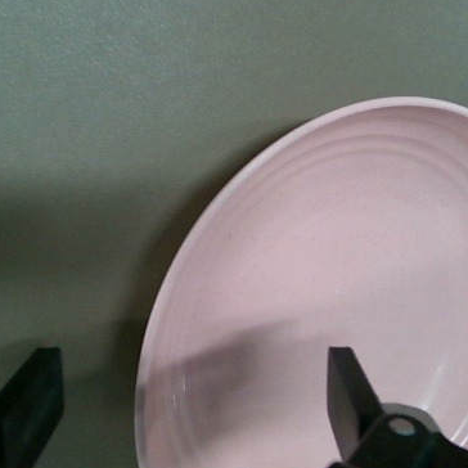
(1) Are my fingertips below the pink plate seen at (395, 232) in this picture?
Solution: yes
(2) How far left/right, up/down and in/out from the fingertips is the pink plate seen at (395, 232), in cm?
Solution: right 8.0 centimetres / up 3.4 centimetres / forward 4.5 centimetres
